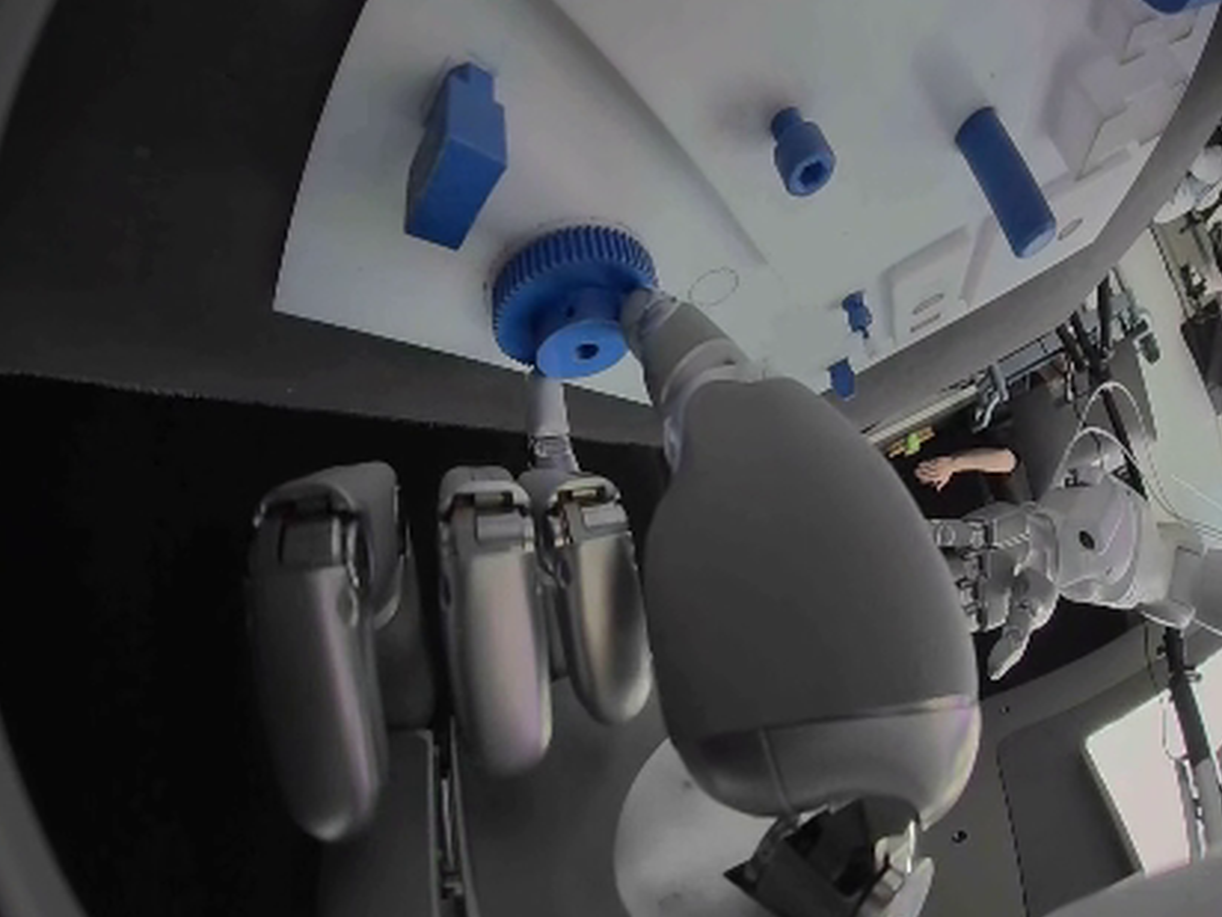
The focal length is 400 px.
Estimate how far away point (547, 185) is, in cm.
9.7
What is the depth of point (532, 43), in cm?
6.4
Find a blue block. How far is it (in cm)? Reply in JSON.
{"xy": [458, 152], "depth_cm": 5.6}
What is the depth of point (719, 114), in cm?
7.7
